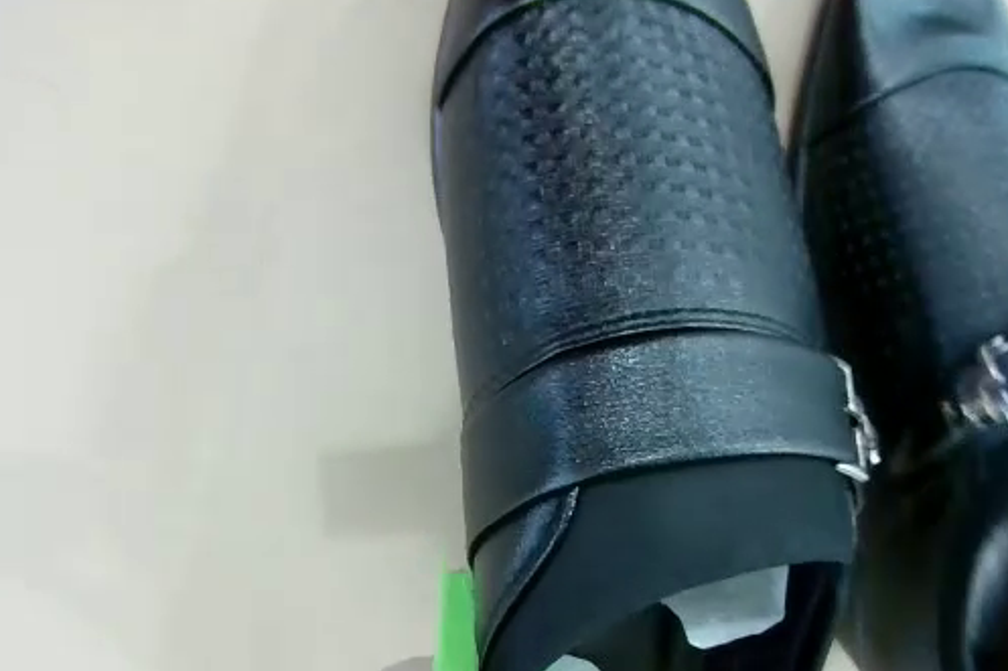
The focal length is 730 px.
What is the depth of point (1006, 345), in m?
0.15
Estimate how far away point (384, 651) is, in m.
0.23
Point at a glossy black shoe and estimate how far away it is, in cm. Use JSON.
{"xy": [656, 440], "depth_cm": 10.1}
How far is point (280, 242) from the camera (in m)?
0.20
